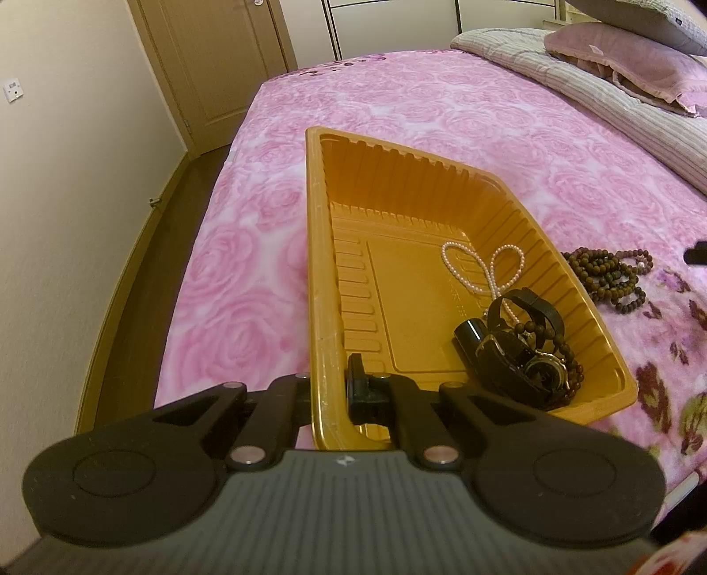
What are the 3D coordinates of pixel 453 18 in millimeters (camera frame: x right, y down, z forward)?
(715, -1741, 1588)

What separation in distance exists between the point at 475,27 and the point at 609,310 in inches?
90.76

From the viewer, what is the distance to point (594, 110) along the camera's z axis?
508 millimetres

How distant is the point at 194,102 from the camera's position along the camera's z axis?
178.9 cm

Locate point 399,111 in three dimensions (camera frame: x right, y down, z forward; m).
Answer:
(0.110, -0.348, 0.611)

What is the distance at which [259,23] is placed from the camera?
4.879ft

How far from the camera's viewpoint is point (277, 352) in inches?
10.01

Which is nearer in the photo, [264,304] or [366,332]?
[366,332]

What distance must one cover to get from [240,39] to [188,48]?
0.338m

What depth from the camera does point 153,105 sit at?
1.568 metres

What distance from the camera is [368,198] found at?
0.967ft

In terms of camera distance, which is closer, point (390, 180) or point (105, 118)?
point (390, 180)

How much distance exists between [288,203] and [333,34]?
1883mm

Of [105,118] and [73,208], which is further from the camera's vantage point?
[105,118]

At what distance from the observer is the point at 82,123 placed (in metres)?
0.959

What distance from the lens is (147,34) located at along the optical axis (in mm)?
1332

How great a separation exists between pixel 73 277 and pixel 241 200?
100.7 cm

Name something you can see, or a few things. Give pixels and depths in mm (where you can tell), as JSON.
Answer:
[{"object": "brown bead bracelet", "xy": [610, 274]}, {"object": "dark bead string", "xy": [540, 329]}, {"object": "orange plastic tray", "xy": [321, 248], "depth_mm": 154}, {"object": "white pearl necklace", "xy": [489, 277]}, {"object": "striped grey quilt", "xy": [597, 97], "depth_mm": 477}, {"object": "pink rose bedspread", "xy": [442, 115], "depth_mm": 576}]
